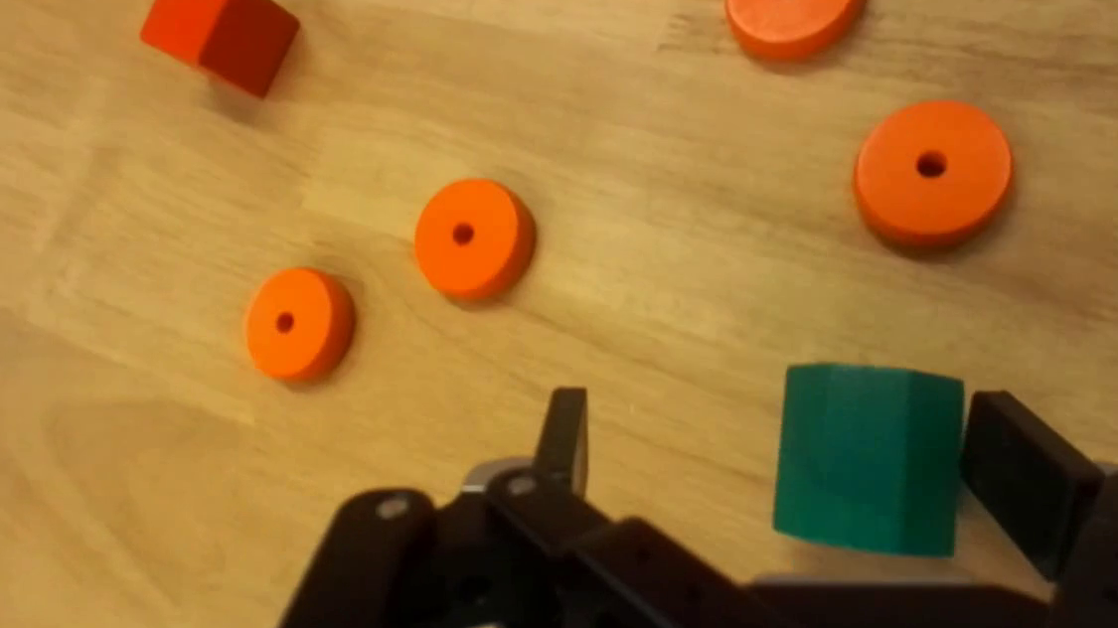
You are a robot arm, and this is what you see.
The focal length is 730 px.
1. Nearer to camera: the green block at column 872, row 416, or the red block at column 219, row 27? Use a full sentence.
Of the green block at column 872, row 416 and the red block at column 219, row 27, the camera is closer to the green block.
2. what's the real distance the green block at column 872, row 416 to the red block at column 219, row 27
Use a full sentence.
The segment joining the green block at column 872, row 416 and the red block at column 219, row 27 has a length of 24 cm.
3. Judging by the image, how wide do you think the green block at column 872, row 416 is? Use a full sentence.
The green block at column 872, row 416 is roughly 4 cm across.
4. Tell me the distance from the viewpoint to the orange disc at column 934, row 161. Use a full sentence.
Looking through the camera, the orange disc at column 934, row 161 is about 18 cm away.
